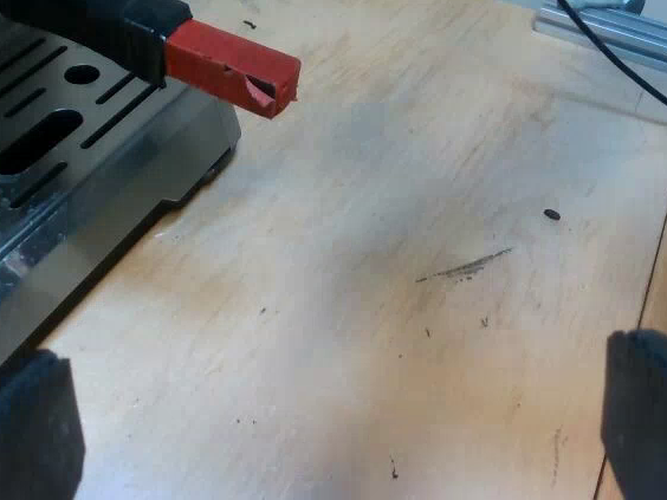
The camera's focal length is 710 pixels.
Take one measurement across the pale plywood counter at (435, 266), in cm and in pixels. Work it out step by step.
True span ≈ 26.3 cm
Opposite edges: (174, 214), (639, 308)
Span in the image = √((639 − 174)² + (308 − 214)²) = 474 px
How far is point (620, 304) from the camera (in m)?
0.393
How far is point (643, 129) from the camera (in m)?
0.509
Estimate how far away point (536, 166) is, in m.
0.471
